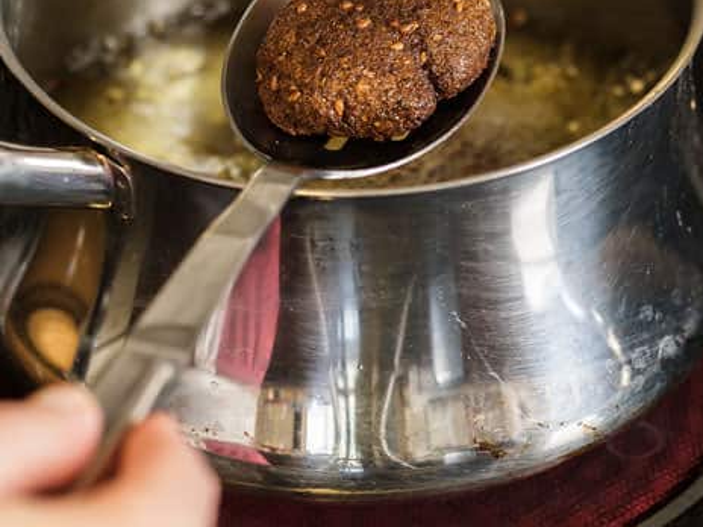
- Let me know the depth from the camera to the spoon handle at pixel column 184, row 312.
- 52.2 cm.
